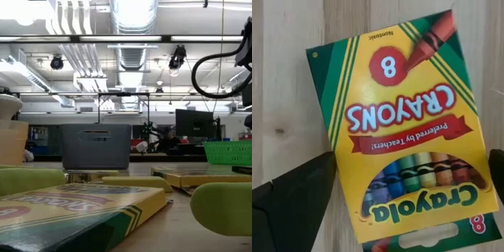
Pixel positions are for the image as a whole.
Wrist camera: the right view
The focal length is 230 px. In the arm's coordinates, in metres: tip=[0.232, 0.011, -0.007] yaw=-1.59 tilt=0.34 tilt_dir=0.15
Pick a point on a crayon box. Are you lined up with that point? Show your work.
Crayon box: pixel (407, 133)
Spot straight below the gripper: (417, 163)
Error right in the image ≈ -0.005 m
Error up in the image ≈ 0.015 m
Image right, in the arm's axes = (cos(yaw), sin(yaw)) = (cos(-1.59), sin(-1.59)) = (-0.019, -1.000)
Image up, in the arm's axes = (-sin(yaw), cos(yaw)) = (1.000, -0.019)
Move = error right × image right + error up × image up = -0.005 × (-0.019, -1.000) + 0.015 × (1.000, -0.019) = (0.015, 0.005) m
Target = tip + move = (0.232, 0.011) + (0.015, 0.005) = (0.247, 0.016) m
Length of the move = √(0.015² + 0.005²) = 0.016 m
Lined up (within 0.02 m)? 0.016 < 0.02, so yes
